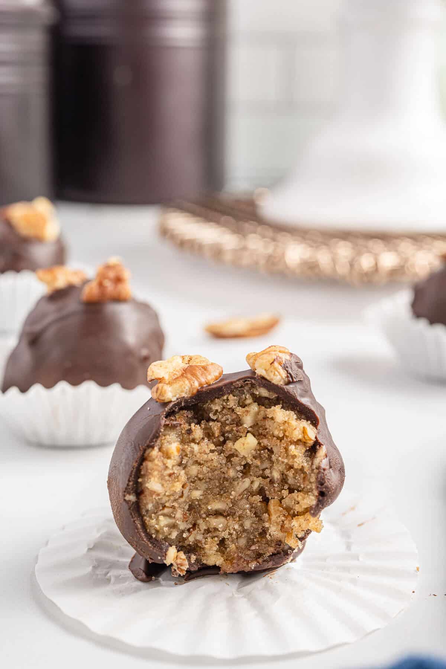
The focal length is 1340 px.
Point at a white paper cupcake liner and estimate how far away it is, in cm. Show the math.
Pixel: (236, 604)
Endpoints: (46, 598), (415, 580)
Apparent size = √((415 - 46)² + (598 - 580)²) = 369 px
Physical size ≈ 6.2 cm
Depth = focal length × physical size / apparent size = 1340 × 6.2 / 369 = 22.5 cm
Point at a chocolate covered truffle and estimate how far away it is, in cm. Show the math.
Pixel: (223, 466)
Endpoints: (130, 562), (309, 386)
Apparent size = √((309 - 130)² + (562 - 386)²) = 251 px
Physical size ≈ 4.3 cm
Depth = focal length × physical size / apparent size = 1340 × 4.3 / 251 = 23.0 cm
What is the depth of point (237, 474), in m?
0.232
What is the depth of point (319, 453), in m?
0.228
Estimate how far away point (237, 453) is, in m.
0.232
